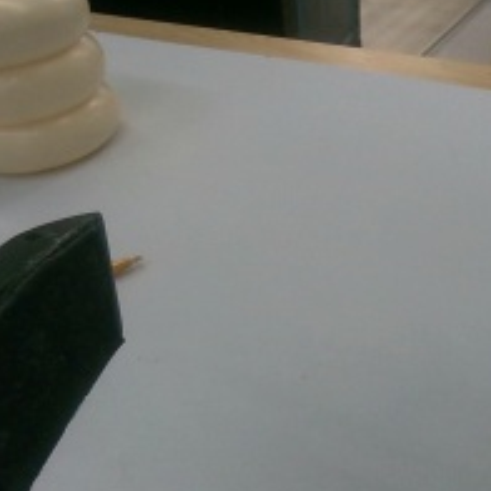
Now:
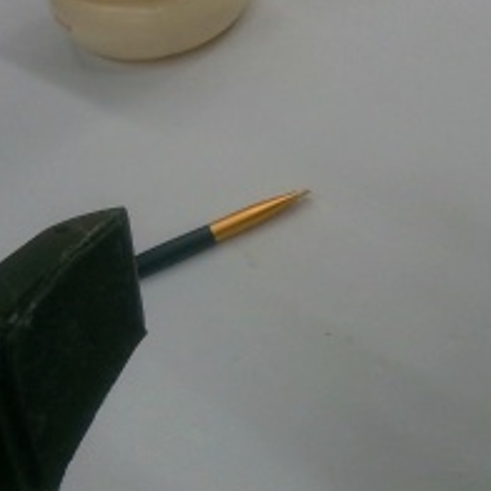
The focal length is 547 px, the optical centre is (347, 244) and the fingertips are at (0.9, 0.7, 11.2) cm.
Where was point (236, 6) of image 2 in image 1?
[106, 132]
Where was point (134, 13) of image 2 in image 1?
[15, 136]
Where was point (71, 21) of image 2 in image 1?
out of view
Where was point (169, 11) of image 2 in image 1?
[45, 134]
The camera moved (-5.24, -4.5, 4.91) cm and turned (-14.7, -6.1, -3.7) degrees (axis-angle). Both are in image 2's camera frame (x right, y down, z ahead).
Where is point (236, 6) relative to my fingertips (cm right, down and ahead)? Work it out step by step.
Match in image 1: (106, 132)
Lens distortion: small
With the camera's turn undone = (106, 132) rotated by (14.7, 6.1, 3.7) degrees = (167, -33)
Parallax in x = 167 - 236 = -69 px
Pixels from centre = 167 - 347 = -180 px
Depth = (focal length * move right - pixels from centre * move ahead) / parallax = (547 * (-5.24) - (-180) * 4.91) / (-69) = (-2866.28 - (-883.8)) / (-69) = -1982.48 / (-69) = 28.7 cm
Right of the camera: about -5.9 cm
Down from the camera: about -12.7 cm
From the fingertips = (right, down, depth) - fingertips = (-5.9, -12.7, 28.7) - (0.9, 0.7, 11.2) = (-6.8, -13.4, 17.5) cm
Between the fingers? no
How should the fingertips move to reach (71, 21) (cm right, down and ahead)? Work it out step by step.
Match in image 1: out of view, so can't triangulate
Estimated depth: about 26.1 cm
Right of the camera: about -13.3 cm
Down from the camera: about -10.8 cm
From the fingertips = (right, down, depth) - fingertips = (-13.3, -10.8, 26.1) - (0.9, 0.7, 11.2) = (-14.2, -11.5, 14.9) cm
Between the fingers? no
